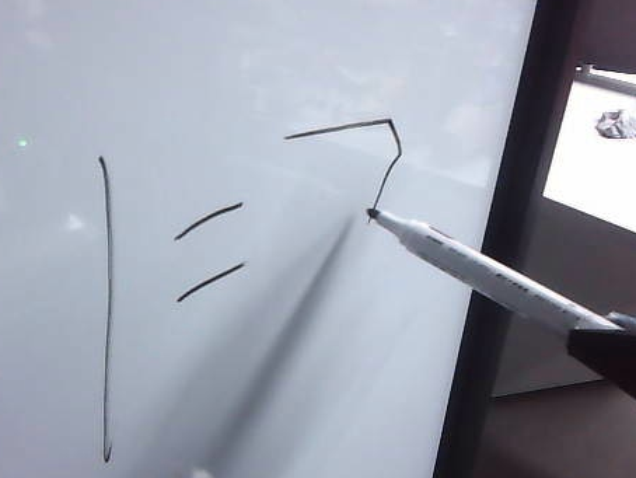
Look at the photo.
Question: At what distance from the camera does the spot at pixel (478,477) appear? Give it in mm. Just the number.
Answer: 1438

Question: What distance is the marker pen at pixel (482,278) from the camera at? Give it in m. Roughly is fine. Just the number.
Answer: 0.28

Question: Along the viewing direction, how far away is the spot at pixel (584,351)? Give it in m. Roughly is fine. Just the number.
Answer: 0.25

